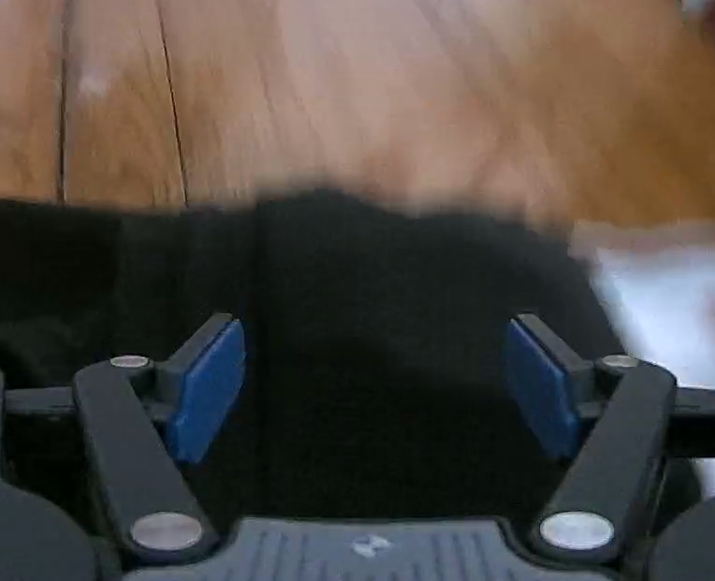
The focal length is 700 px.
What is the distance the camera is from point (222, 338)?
13.2 cm

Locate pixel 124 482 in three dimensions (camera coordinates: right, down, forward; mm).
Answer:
(-26, 22, 75)

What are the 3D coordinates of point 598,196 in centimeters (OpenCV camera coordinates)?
(21.9, -8.3, 60.9)

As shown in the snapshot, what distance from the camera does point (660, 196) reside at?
2.157 feet

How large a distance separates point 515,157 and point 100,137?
0.349m

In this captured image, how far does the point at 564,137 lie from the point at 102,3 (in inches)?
17.31

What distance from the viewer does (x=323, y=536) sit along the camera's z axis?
66 mm

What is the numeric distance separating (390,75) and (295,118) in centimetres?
13.3

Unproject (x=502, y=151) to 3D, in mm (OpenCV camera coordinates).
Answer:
(124, -118, 585)

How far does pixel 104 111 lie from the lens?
41.9cm

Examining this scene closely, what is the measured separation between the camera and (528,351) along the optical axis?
13.3cm

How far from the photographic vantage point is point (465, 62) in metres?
0.661

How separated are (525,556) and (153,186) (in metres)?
0.371

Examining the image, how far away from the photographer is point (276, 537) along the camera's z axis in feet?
0.216

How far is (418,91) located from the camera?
0.591 metres

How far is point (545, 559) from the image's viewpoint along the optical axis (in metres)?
0.064
